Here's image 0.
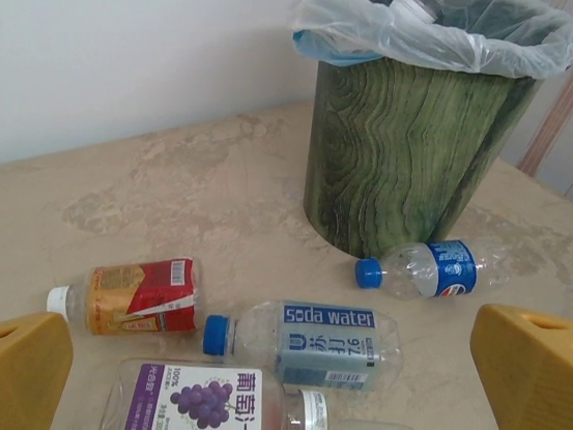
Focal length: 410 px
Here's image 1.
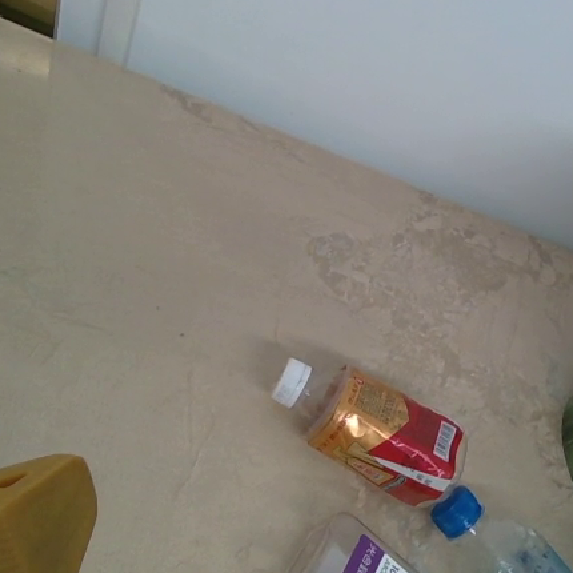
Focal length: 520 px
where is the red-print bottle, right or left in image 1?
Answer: right
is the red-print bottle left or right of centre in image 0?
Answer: left
